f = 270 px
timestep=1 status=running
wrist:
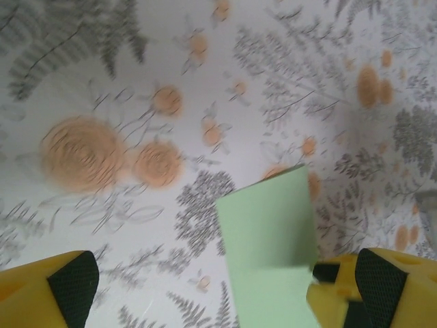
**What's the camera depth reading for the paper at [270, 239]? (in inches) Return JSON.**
{"answer_in": 8.7}

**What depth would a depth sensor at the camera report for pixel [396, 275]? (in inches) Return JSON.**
{"answer_in": 2.9}

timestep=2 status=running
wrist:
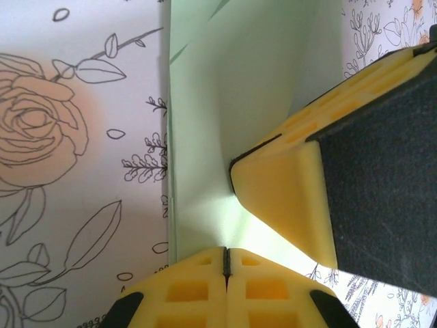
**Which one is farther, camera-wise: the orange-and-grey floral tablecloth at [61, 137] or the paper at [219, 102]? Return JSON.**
{"answer": "paper"}

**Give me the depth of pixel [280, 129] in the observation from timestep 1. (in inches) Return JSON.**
{"answer_in": 8.7}

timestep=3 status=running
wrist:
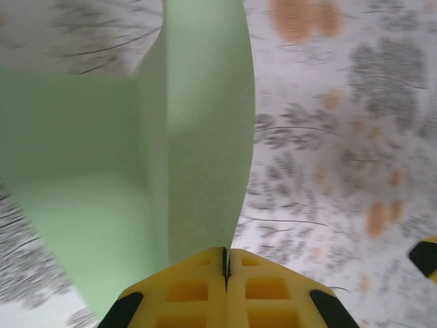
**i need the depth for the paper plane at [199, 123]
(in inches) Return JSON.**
{"answer_in": 4.4}

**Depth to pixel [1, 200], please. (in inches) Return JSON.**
{"answer_in": 4.5}

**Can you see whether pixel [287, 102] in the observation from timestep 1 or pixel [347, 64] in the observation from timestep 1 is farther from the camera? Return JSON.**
{"answer": "pixel [347, 64] in the observation from timestep 1"}

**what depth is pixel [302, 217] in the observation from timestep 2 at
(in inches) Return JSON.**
{"answer_in": 2.7}

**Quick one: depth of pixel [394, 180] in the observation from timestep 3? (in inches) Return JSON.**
{"answer_in": 11.5}

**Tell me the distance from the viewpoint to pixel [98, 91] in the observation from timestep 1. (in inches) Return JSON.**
{"answer_in": 5.6}

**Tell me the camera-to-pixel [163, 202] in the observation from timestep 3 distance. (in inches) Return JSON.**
{"answer_in": 5.0}

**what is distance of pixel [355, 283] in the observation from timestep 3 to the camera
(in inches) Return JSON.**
{"answer_in": 10.5}

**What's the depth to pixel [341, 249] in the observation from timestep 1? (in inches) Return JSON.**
{"answer_in": 11.1}

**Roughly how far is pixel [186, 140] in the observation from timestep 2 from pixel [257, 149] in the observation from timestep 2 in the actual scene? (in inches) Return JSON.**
{"answer_in": 0.9}

